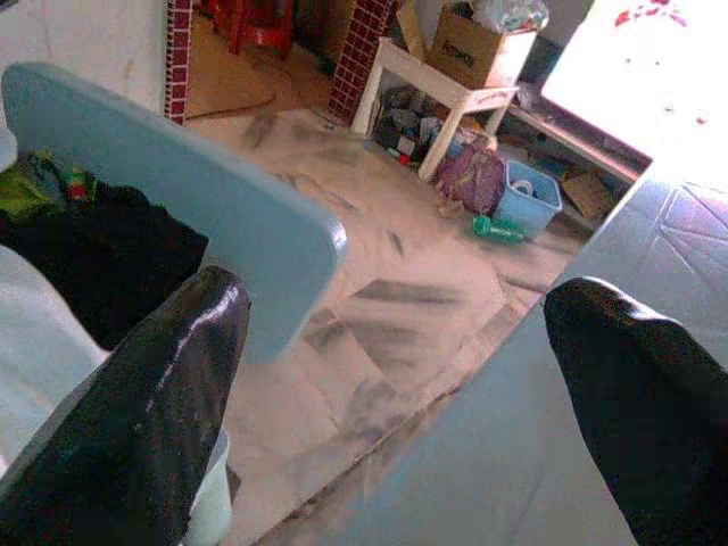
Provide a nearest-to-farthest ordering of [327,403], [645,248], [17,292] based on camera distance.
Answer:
1. [17,292]
2. [645,248]
3. [327,403]

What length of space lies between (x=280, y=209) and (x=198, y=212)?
77 millimetres

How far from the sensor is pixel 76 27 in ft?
3.360

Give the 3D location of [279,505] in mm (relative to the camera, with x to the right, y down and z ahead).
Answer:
(-151, 414, 810)

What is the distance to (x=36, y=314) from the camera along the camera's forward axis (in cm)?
22.8

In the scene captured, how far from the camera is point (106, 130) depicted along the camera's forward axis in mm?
405

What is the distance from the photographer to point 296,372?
990mm

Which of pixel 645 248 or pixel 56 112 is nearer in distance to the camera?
pixel 645 248

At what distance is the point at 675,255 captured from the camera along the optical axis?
322mm

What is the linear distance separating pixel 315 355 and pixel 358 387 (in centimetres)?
12.0

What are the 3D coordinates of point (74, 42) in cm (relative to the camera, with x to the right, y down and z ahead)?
(-65.7, -51.4, 104.0)

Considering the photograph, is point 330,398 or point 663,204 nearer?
point 663,204

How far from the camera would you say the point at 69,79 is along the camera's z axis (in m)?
0.417

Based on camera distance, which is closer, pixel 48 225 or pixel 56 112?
pixel 48 225

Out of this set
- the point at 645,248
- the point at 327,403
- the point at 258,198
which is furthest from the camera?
the point at 327,403

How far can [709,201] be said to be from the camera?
1.433ft

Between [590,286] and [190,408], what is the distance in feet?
0.260

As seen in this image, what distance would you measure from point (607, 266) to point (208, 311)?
10.13 inches

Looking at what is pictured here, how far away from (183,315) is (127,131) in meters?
0.391

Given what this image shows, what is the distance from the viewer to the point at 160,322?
0.074m

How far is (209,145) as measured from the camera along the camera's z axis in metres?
0.406

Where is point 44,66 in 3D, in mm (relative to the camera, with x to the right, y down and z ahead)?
(-295, -188, 425)
